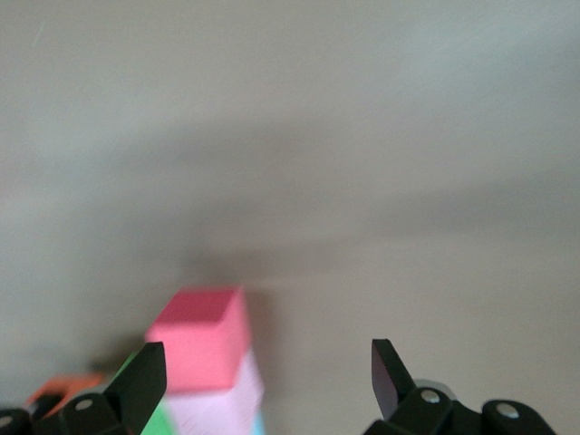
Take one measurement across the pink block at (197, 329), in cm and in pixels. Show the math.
Real span ≈ 8.3 cm
Endpoints: (195, 289), (201, 389)
Apparent span = √((201 - 195)² + (389 - 289)²) = 100 px
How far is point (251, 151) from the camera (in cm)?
27.9
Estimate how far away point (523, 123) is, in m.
0.251
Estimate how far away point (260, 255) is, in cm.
30.6
